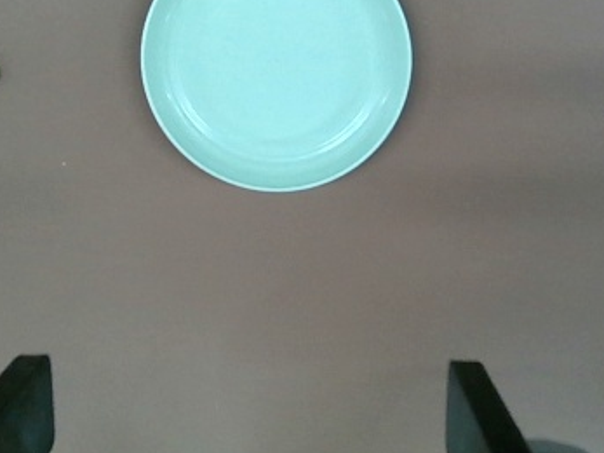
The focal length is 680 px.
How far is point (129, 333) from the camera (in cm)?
58.8
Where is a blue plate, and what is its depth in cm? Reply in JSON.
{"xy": [279, 47], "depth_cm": 51.0}
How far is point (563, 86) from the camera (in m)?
0.52
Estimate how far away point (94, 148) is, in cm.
54.0
